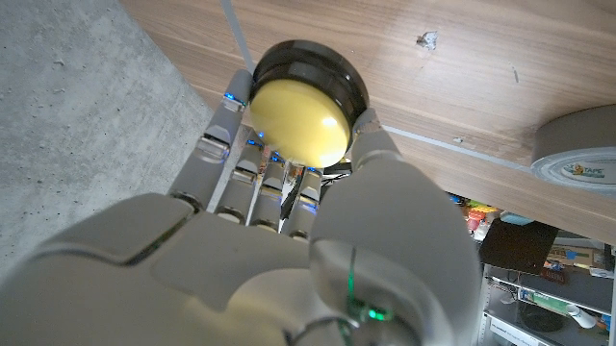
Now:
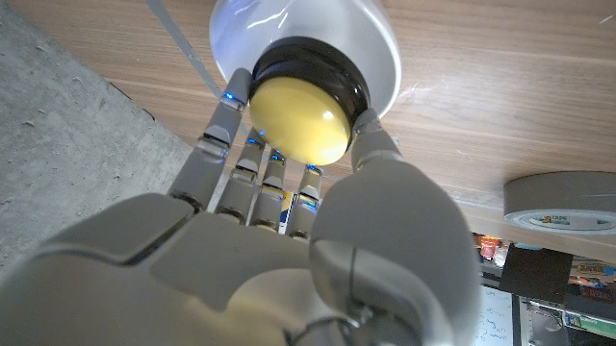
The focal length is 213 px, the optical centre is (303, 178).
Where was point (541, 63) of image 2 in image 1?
out of view
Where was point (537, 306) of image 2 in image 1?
[497, 281]
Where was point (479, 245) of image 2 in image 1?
[466, 217]
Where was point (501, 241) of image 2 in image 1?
[486, 216]
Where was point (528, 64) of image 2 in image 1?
out of view
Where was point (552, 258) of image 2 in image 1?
[538, 232]
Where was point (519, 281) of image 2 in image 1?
[498, 253]
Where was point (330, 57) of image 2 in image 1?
moved
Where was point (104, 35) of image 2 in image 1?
out of view
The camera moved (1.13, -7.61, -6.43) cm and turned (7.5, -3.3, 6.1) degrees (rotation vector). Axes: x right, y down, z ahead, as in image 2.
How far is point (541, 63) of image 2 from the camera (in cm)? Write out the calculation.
Match in image 1: out of view, so can't triangulate
Depth ~ 17.1 cm
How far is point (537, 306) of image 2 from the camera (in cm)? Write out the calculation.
Match in image 1: (497, 281)
Lens distortion: small, but non-square pixels can throw off triangulation
Depth ~ 176.1 cm
